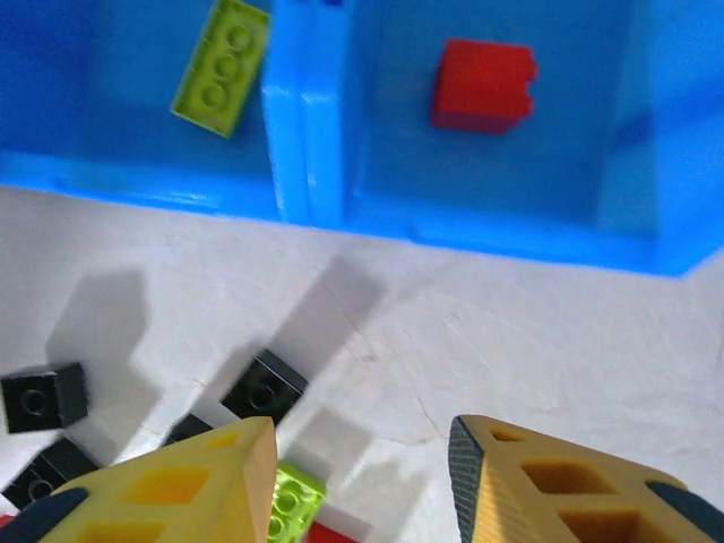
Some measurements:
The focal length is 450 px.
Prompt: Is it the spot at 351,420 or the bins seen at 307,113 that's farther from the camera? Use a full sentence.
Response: As for the spot at 351,420 and the bins seen at 307,113, the farther away is the spot at 351,420.

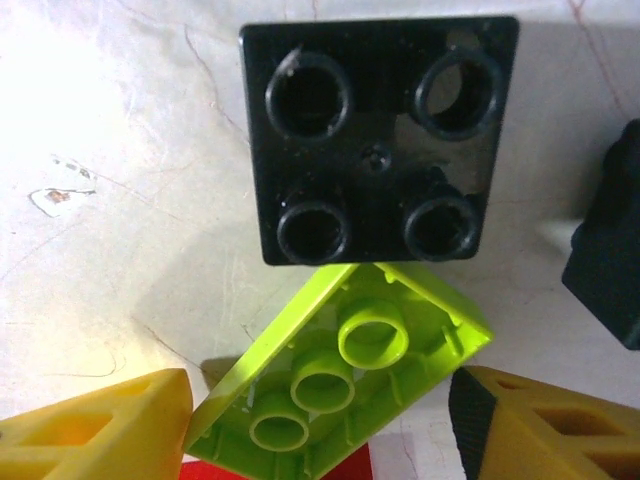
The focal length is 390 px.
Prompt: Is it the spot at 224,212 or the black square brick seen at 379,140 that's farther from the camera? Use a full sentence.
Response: As for the spot at 224,212 and the black square brick seen at 379,140, the farther away is the spot at 224,212.

